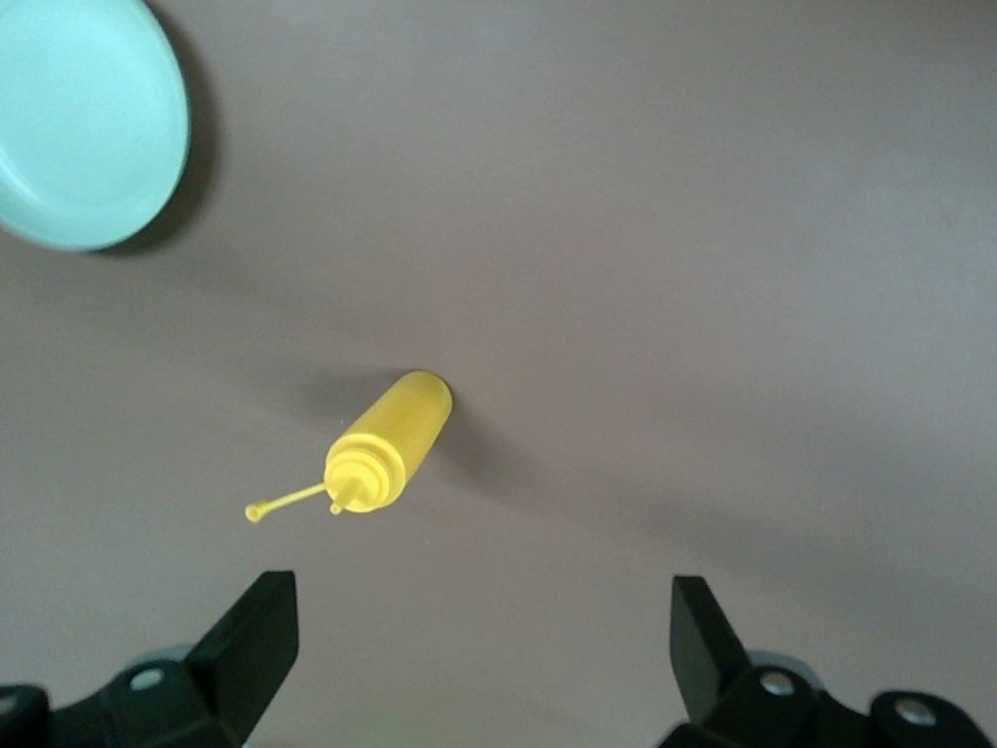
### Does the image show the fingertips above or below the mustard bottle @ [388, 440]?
below

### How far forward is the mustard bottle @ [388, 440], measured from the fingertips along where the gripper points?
approximately 20.0 cm

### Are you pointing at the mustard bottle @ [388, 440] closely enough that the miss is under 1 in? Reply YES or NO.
NO

